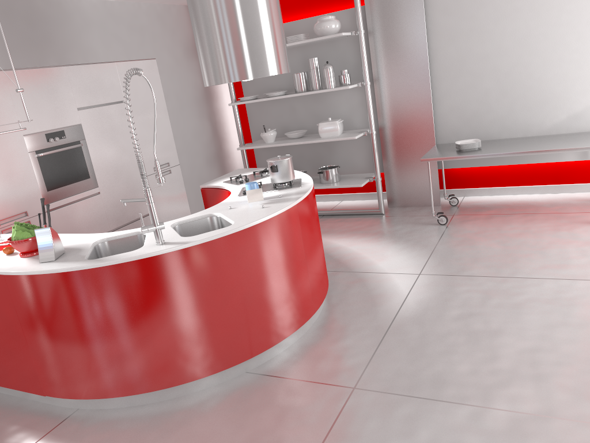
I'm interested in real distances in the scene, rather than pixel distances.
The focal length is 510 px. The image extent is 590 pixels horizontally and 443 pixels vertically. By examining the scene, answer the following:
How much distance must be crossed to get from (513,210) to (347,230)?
1.65 metres

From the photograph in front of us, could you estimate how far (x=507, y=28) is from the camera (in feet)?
15.9

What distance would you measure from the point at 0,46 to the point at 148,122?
163 centimetres

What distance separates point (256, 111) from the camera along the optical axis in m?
6.33

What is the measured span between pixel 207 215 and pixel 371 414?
1.55m

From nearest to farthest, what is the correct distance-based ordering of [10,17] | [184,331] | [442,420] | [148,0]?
[442,420] < [184,331] < [10,17] < [148,0]

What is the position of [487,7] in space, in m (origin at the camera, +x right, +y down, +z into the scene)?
(1.84, -2.04, 4.87)

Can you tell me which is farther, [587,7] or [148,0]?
[148,0]

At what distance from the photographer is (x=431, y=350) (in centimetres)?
294

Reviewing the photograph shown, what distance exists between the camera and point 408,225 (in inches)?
204

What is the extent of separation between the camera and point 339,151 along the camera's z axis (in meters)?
6.02

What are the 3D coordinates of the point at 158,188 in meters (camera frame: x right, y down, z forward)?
(-1.48, -0.35, 5.55)

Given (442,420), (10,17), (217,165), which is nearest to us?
(442,420)

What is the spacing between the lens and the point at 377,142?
5.78 m

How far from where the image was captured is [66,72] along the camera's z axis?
4532 millimetres

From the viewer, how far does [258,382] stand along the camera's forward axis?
2.92m

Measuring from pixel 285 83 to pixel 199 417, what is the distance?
14.1 ft

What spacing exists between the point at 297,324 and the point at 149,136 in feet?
10.2

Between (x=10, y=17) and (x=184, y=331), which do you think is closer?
(x=184, y=331)

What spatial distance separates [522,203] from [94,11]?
181 inches

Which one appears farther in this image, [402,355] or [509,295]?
[509,295]

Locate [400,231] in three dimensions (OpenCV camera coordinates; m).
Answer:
(1.04, 0.09, 5.04)

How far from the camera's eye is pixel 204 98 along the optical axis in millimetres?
6270
